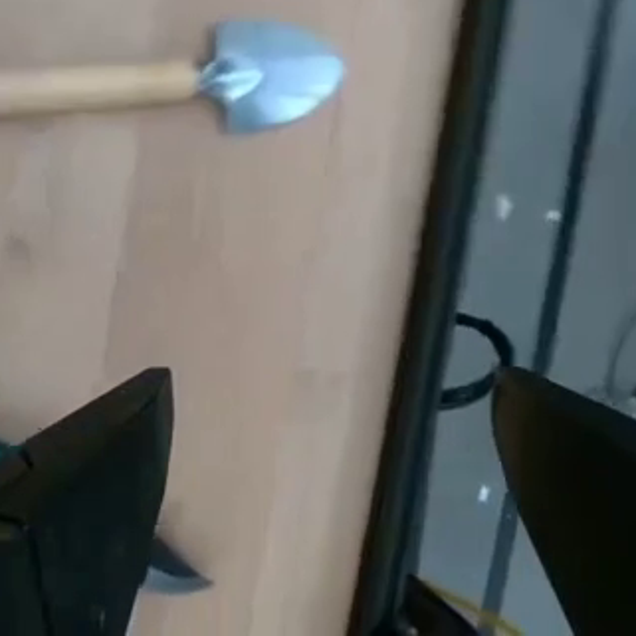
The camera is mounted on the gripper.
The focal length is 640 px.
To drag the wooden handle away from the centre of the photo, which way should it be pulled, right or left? left
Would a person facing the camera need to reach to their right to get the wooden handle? yes
